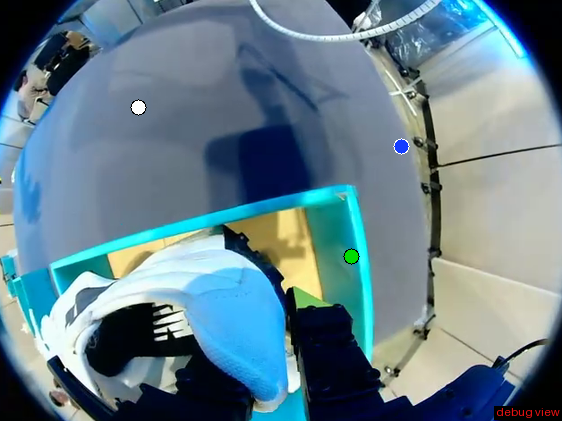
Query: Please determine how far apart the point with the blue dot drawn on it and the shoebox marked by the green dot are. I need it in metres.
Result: 0.269 m
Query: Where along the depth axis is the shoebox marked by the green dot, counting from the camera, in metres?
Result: 0.139 m
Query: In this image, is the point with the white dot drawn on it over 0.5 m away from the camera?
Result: No
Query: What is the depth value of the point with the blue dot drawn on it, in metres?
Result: 0.283 m
